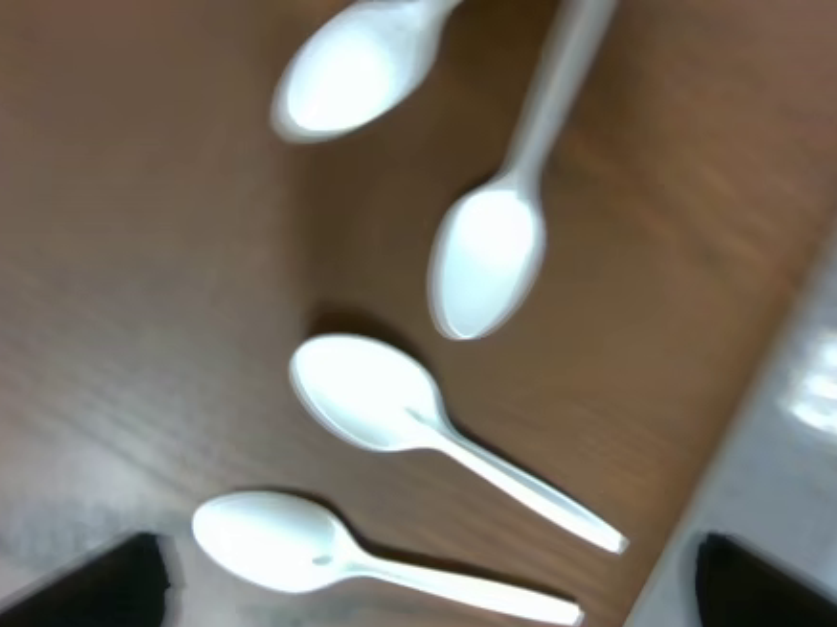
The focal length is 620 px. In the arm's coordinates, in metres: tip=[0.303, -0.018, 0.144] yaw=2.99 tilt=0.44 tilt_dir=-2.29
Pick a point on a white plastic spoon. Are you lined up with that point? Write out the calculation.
White plastic spoon: pixel (366, 390)
Going straight down, the gripper lands at: (327, 401)
Error right in the image ≈ 0.015 m
Error up in the image ≈ 0.004 m
Image right, in the arm's axes = (cos(yaw), sin(yaw)) = (cos(2.99), sin(2.99)) = (-0.989, 0.151)
Image up, in the arm's axes = (-sin(yaw), cos(yaw)) = (-0.151, -0.989)
Move = error right × image right + error up × image up = 0.015 × (-0.989, 0.151) + 0.004 × (-0.151, -0.989) = (-0.015, -0.002) m
Target = tip + move = (0.303, -0.018) + (-0.015, -0.002) = (0.288, -0.020) m
Length of the move = √((-0.015)² + (-0.002)²) = 0.015 m
Lined up (within 0.02 m)? 0.015 < 0.02, so yes
